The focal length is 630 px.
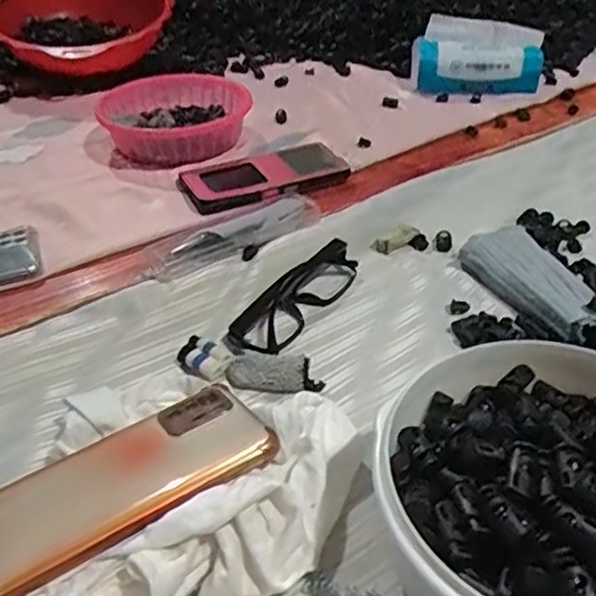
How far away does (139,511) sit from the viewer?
0.31 m

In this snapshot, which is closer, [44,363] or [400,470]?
[400,470]

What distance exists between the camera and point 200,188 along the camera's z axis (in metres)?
0.67

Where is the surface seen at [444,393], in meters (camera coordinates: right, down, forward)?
(0.079, 0.051, 0.338)

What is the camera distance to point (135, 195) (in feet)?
2.21

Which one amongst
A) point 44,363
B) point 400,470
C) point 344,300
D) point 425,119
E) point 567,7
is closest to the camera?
point 400,470

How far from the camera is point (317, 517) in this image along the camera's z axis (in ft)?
1.08

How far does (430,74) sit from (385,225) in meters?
0.36

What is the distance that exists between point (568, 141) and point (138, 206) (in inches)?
19.50

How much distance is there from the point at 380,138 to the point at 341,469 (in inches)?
20.12

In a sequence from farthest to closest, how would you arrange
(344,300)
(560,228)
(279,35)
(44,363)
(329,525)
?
(279,35), (560,228), (344,300), (44,363), (329,525)

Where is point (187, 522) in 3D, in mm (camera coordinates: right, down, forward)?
(-53, 109, 306)

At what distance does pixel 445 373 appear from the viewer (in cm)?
33.6

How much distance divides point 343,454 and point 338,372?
8.6cm

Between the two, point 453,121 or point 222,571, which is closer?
point 222,571

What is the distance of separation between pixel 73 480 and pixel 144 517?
0.176 feet

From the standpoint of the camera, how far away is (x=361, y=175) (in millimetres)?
679

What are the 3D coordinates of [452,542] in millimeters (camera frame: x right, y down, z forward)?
(63, 100, 258)

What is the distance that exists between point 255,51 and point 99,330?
921mm

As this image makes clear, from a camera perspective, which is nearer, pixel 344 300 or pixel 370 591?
pixel 370 591

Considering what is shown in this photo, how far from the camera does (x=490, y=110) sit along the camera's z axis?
32.41 inches

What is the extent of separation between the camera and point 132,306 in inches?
19.33

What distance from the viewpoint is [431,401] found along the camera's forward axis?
335 mm
